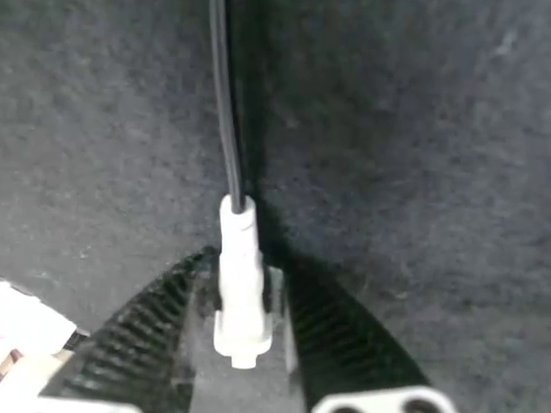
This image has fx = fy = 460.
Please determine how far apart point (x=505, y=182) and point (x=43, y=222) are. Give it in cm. 12.9 cm.
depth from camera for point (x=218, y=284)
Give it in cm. 11.7 cm.
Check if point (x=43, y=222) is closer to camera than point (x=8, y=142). Nope.
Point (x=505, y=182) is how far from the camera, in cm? 7.1 cm.
